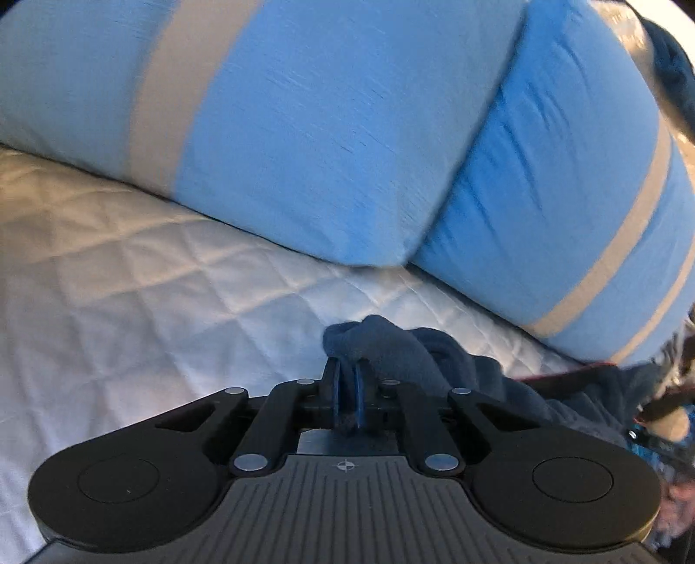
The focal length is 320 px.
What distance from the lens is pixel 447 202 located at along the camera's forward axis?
25.1 cm

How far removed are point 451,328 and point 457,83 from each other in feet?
0.630

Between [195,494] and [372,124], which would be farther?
[372,124]

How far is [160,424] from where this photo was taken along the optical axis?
0.070 m

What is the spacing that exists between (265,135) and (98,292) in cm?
13.4

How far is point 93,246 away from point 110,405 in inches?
3.92

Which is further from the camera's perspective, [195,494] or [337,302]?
[337,302]

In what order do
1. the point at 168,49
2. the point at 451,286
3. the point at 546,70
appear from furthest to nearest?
the point at 451,286 → the point at 546,70 → the point at 168,49

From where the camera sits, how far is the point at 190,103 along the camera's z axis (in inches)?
5.86

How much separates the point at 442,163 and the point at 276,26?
0.146 meters

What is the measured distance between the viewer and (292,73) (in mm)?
149

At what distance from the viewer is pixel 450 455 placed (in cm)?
6.1

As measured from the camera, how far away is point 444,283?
291 mm

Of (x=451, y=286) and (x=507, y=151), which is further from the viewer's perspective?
(x=451, y=286)

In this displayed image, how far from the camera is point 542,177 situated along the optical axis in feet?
0.740

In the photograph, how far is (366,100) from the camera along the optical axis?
166mm

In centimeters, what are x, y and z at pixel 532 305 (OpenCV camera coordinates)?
(19.9, 1.4, 30.5)

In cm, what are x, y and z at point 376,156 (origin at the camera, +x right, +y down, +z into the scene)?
(1.9, -8.5, 19.0)

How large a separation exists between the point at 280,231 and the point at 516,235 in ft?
0.664

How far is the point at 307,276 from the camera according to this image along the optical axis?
222 millimetres

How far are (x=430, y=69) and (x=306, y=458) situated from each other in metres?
0.212

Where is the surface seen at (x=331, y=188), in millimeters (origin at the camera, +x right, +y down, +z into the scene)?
(-10, -67, 200)

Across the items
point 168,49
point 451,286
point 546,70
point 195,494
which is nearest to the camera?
point 195,494
